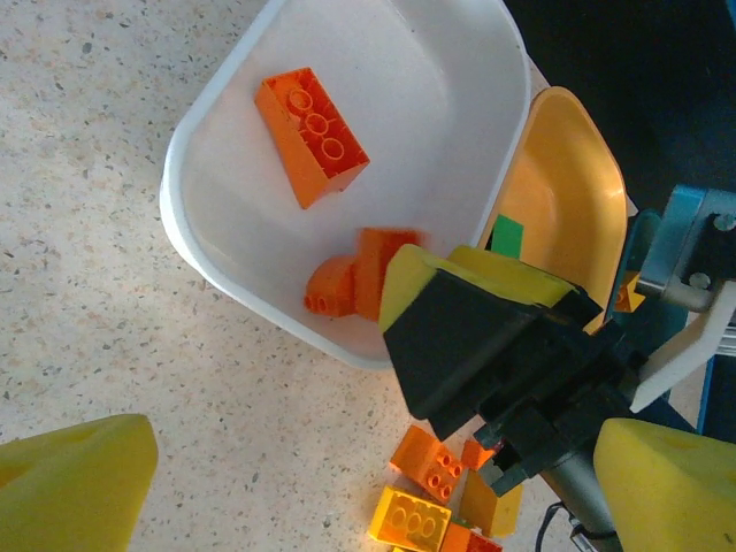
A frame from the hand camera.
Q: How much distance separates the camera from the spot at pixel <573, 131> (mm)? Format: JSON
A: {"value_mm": 357}
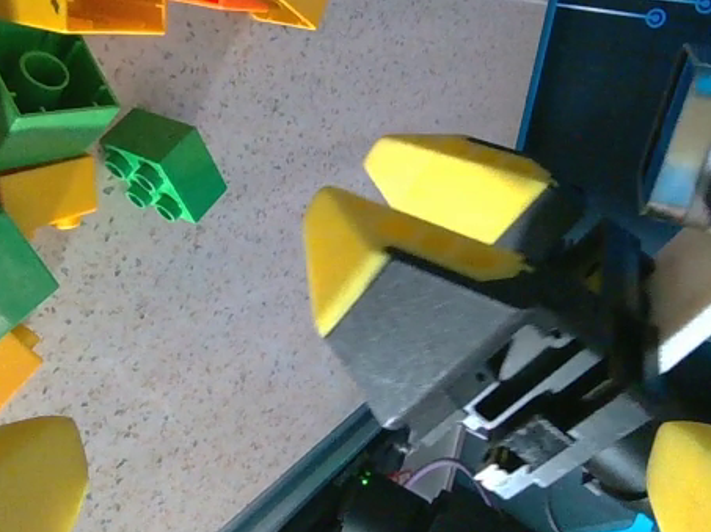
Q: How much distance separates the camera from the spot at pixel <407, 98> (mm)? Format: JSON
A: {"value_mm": 392}
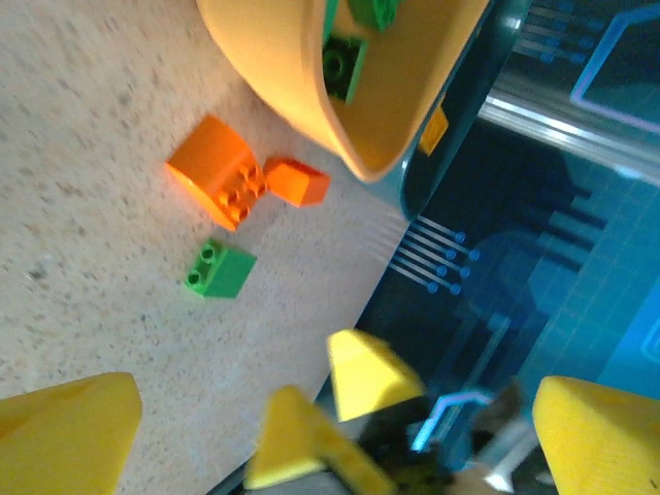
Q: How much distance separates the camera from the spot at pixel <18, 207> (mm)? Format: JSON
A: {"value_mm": 132}
